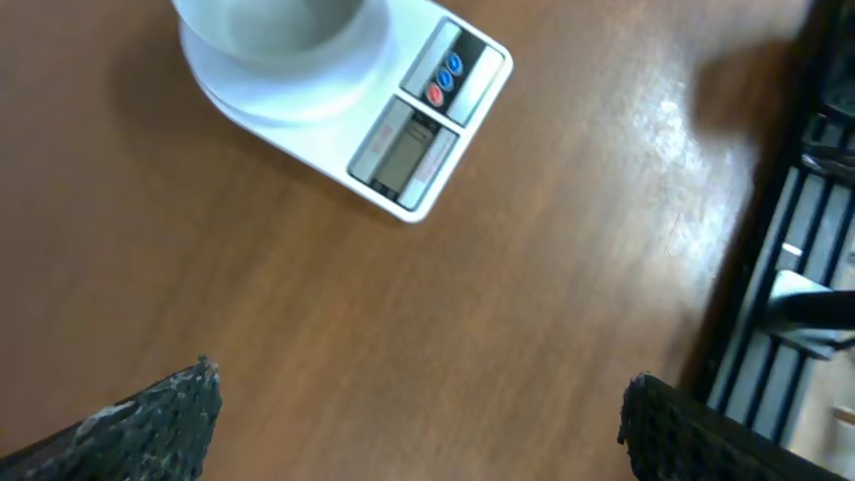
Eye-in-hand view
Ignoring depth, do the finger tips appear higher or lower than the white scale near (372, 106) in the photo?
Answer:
Lower.
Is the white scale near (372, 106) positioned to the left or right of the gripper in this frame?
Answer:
Left.
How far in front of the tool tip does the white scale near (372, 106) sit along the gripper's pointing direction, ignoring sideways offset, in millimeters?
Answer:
246 millimeters.
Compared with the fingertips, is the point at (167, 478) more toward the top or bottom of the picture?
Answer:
Bottom.
